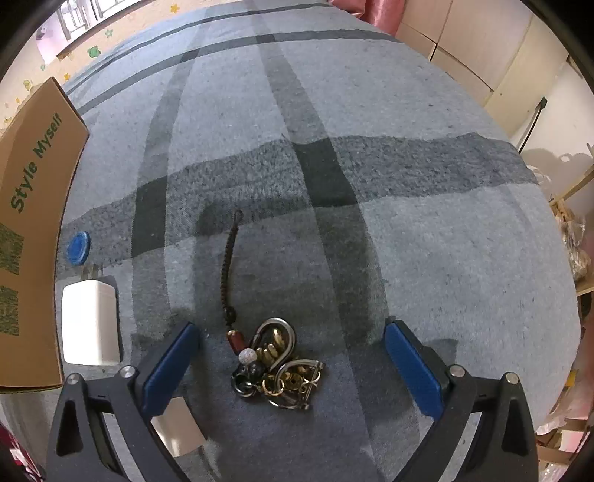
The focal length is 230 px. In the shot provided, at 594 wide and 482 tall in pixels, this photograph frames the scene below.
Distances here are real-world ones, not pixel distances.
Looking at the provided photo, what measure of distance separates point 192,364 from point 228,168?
0.12m

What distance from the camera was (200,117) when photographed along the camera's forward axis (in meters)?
0.15

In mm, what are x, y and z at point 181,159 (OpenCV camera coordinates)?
(-79, -69, 137)

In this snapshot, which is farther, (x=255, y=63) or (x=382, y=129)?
(x=255, y=63)

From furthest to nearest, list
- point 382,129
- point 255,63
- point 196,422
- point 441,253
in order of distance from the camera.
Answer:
1. point 255,63
2. point 382,129
3. point 441,253
4. point 196,422

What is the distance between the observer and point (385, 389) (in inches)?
3.65

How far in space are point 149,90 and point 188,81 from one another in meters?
0.06

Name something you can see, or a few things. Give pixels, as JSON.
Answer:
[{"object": "keyring", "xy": [276, 362]}]

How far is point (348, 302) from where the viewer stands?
0.348ft

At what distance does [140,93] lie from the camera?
185 millimetres

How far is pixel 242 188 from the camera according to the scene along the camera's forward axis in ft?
0.41

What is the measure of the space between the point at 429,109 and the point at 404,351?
20.6 cm

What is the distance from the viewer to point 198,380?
9.7 centimetres

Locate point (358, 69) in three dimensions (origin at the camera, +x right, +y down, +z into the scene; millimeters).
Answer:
(70, -201, 175)

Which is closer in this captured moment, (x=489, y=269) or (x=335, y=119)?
(x=489, y=269)

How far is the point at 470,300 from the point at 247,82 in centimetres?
25.2

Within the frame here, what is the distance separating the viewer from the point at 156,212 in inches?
4.89

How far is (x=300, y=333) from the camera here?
4.06 inches
